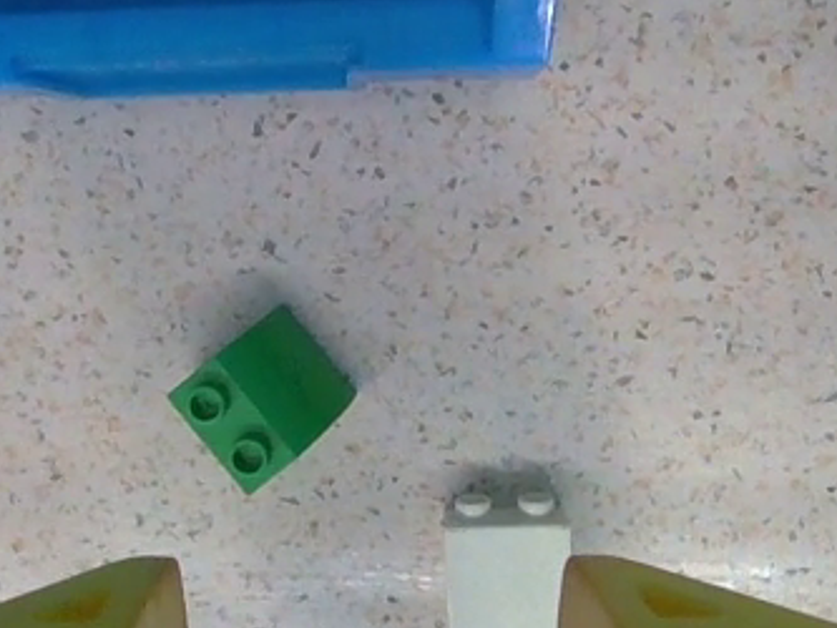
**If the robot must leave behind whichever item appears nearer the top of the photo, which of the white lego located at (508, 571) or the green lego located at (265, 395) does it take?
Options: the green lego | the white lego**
the white lego

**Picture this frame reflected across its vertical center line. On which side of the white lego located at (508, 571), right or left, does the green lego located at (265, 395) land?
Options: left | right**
right

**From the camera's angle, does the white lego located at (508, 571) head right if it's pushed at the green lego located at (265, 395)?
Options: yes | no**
no

